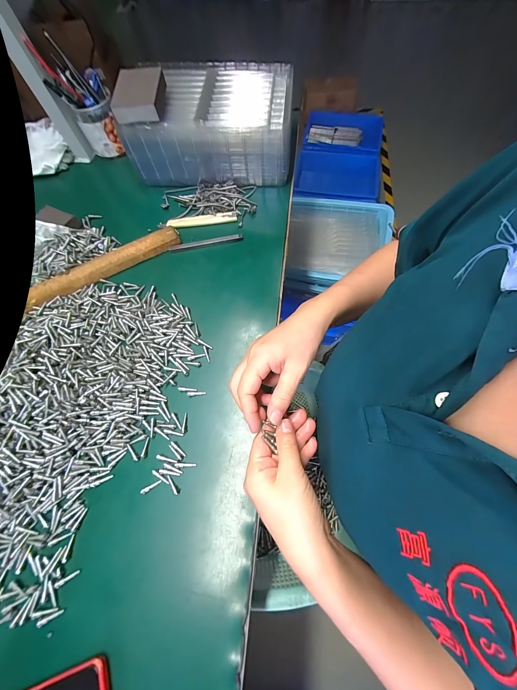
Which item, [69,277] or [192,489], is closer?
[192,489]

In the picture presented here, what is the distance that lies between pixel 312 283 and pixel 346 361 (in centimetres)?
62.5

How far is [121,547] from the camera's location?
0.954ft

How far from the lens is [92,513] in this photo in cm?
30.3

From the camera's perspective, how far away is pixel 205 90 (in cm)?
43.4

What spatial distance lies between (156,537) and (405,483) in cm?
26.8

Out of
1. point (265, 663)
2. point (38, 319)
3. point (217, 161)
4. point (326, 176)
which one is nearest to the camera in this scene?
point (38, 319)

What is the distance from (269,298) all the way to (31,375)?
32.3 centimetres

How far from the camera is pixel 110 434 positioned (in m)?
0.33

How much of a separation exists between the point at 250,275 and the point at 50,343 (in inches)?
11.53

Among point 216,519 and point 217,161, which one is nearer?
point 216,519

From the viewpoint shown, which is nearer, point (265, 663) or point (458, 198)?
point (458, 198)

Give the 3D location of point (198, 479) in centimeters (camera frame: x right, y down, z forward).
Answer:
(-7.0, 15.8, 31.2)

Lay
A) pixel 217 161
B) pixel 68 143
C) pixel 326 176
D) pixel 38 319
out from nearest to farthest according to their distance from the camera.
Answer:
pixel 38 319, pixel 217 161, pixel 68 143, pixel 326 176

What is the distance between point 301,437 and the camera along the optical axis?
27.8 cm

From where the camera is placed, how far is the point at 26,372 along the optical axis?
0.33 meters

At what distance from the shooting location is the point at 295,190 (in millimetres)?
1209

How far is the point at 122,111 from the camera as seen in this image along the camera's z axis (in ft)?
1.29

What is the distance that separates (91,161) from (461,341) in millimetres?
692

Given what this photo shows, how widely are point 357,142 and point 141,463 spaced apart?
1.85 metres

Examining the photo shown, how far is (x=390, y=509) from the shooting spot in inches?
7.06

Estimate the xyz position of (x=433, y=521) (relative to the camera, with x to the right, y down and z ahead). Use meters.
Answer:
(0.106, 0.107, 0.161)

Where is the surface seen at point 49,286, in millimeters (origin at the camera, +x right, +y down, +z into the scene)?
(-322, -90, 411)
